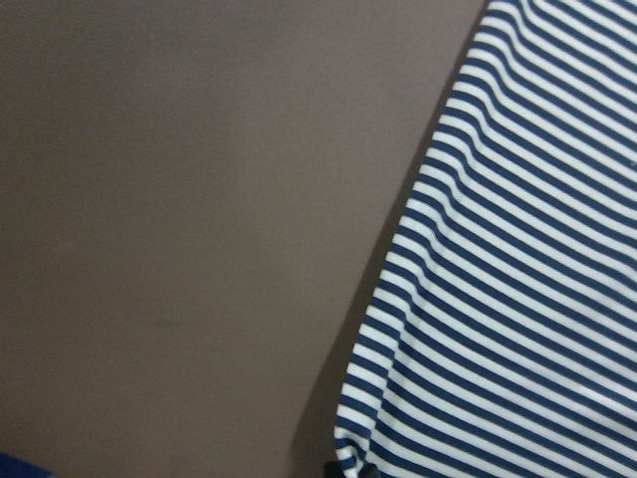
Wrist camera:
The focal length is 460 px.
the spot at pixel [486, 78] depth estimate: 186mm
measured depth of the spot at pixel [68, 299]: 175mm
the spot at pixel [495, 297] to the spot at pixel [68, 299] dist: 168mm
spatial distance the spot at pixel [587, 75] to the spot at pixel [300, 214]: 139mm
the spot at pixel [526, 288] depth estimate: 193mm
depth to the spot at pixel [587, 75]: 199mm
estimated depth of the spot at pixel [495, 297]: 191mm
the spot at pixel [300, 214] z-depth: 177mm
